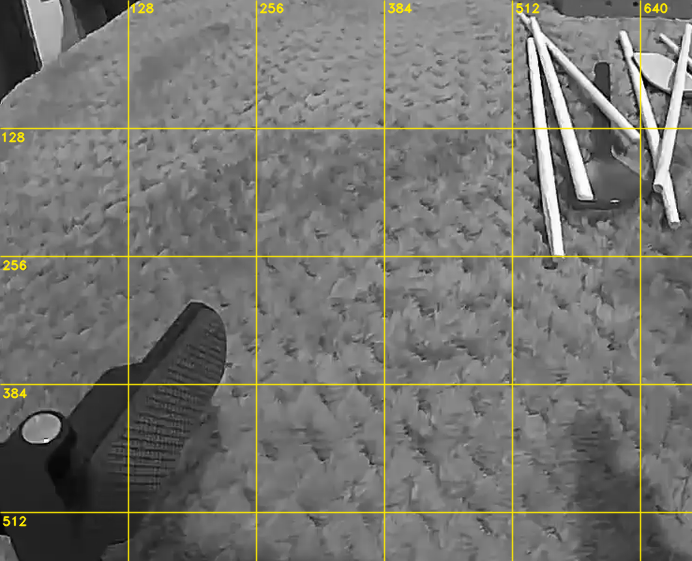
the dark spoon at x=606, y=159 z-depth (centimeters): 22.8
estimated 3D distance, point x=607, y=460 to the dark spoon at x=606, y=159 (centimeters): 14.4
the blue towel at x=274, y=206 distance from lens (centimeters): 24.8
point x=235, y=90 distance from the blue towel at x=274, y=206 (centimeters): 14.2
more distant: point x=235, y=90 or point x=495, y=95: point x=235, y=90
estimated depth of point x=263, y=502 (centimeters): 14.7
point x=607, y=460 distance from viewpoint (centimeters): 13.7
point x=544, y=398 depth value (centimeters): 15.6
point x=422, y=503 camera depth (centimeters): 14.0
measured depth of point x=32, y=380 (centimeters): 18.8
